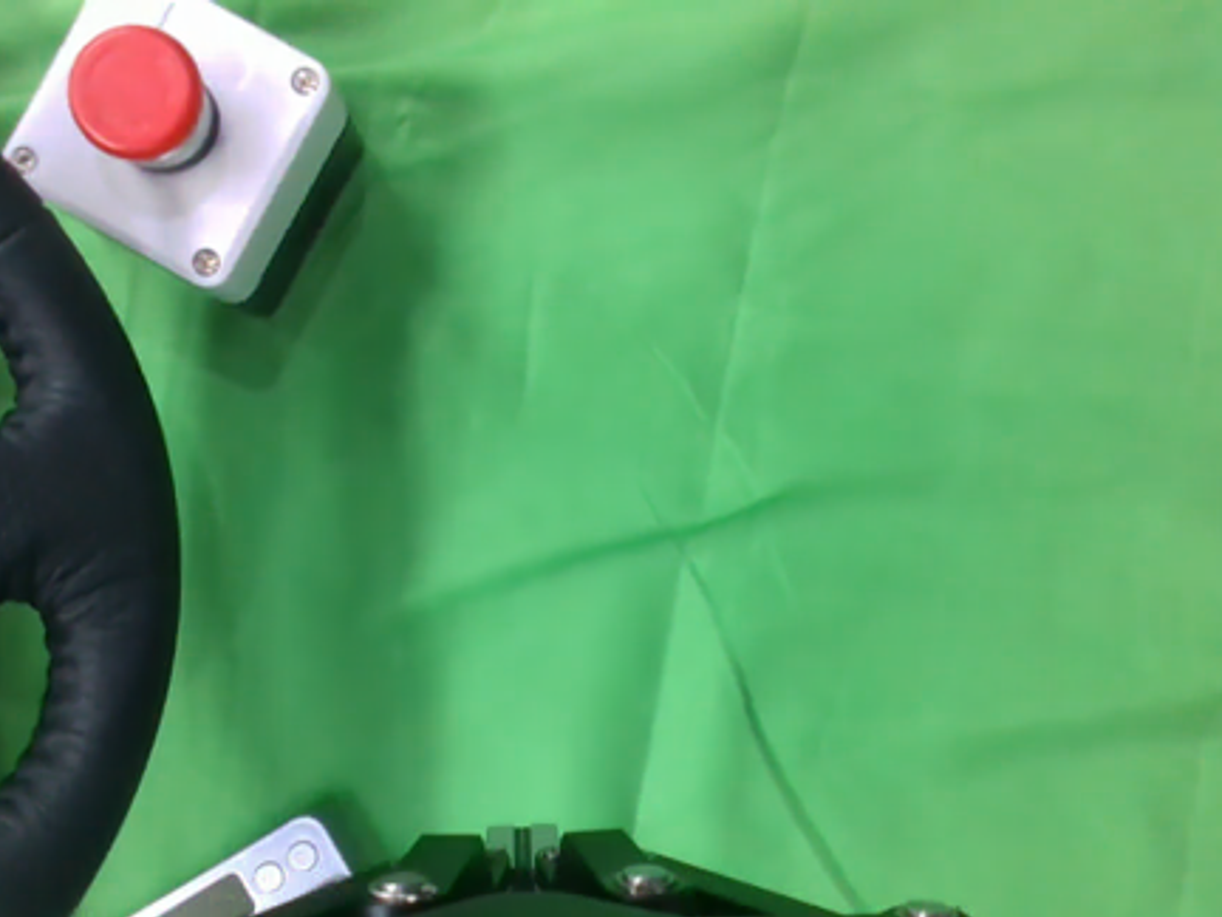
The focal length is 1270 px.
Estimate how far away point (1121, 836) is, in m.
0.419
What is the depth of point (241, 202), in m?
0.353
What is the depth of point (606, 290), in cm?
41.9
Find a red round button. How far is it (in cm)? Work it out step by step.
Pixel: (185, 142)
Edge pixels: (76, 128), (200, 72)
Size in the image = sqrt((200 - 76)^2 + (128 - 72)^2) = 136 px
Actual size: about 3.4 cm
Depth = focal length * actual size / size in the image = 1270 * 3.4 / 136 = 31.8 cm
